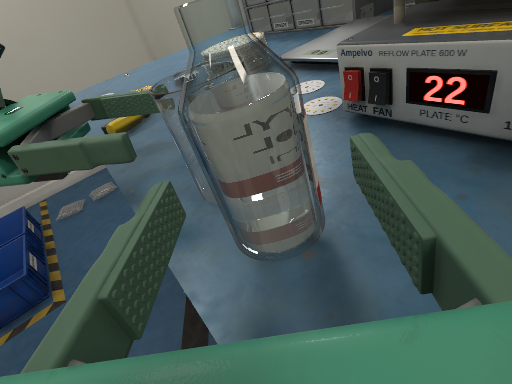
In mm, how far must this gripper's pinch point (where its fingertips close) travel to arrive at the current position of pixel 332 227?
68

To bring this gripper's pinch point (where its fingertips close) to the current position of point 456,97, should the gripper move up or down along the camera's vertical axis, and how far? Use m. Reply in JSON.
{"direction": "up", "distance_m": 0.057}

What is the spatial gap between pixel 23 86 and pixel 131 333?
8.468 ft

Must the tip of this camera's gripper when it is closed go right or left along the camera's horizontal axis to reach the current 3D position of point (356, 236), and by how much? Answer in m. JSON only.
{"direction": "right", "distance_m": 0.057}

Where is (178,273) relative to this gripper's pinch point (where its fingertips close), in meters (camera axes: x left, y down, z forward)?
(0.053, 0.061, 0.045)

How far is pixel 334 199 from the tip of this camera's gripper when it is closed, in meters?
0.08

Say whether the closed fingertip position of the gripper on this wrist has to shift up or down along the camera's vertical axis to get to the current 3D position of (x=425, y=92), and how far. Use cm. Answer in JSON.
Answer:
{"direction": "up", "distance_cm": 6.6}

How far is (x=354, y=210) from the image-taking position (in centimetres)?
19.2

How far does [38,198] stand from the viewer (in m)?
2.27

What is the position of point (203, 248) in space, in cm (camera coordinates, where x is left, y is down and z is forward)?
(3.6, 3.9, 20.3)

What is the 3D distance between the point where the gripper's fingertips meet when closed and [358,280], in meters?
0.07

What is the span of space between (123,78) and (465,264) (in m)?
1.09

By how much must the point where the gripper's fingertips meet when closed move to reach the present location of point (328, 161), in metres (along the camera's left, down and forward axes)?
(-0.058, -0.018, 0.100)

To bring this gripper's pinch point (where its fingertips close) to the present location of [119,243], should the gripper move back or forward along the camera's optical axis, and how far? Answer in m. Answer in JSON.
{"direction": "back", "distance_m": 0.040}

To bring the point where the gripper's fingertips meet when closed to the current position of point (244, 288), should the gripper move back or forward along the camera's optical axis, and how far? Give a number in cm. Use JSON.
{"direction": "forward", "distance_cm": 2.1}

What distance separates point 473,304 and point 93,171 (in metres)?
2.76

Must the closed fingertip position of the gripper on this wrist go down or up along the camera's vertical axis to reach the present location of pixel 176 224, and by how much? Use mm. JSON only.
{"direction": "down", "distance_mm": 23}

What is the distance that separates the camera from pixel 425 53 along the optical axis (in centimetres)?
20.5

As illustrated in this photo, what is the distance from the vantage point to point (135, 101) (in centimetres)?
30.9

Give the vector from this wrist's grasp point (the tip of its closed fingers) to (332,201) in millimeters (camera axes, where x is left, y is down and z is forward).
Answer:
(-51, 15, 59)
